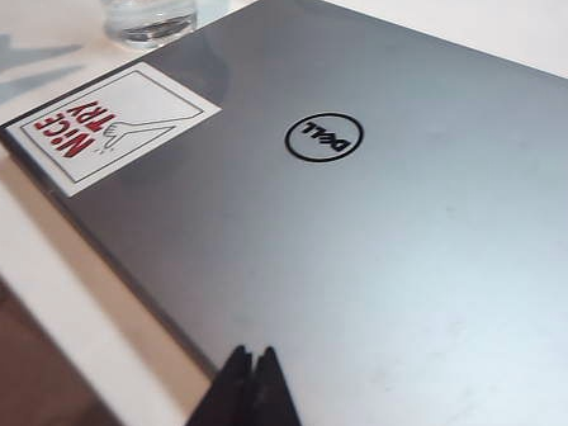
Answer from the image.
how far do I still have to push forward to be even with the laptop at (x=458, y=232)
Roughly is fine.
120 millimeters
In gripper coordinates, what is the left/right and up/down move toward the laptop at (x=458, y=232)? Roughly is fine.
66 millimeters right, 69 millimeters down
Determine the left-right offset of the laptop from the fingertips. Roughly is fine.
66 millimeters right
